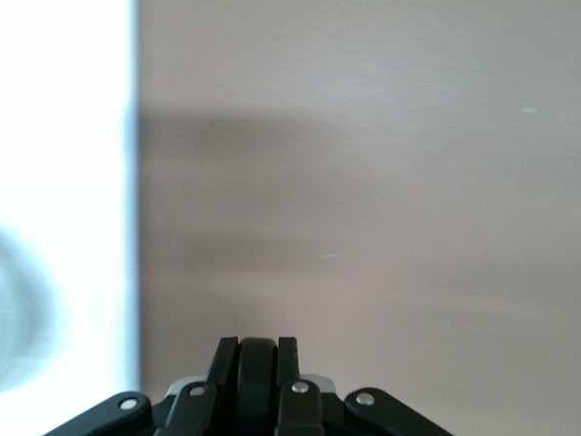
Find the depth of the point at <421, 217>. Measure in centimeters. approximately 28.9 centimeters
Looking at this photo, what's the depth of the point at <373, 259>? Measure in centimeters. approximately 29.9 centimeters
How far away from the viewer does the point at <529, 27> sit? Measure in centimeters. approximately 25.2 centimeters
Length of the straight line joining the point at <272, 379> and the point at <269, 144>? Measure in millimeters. approximately 180 millimeters
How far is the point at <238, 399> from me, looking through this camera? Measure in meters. approximately 0.129 meters
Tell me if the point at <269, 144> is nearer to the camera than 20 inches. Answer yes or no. yes
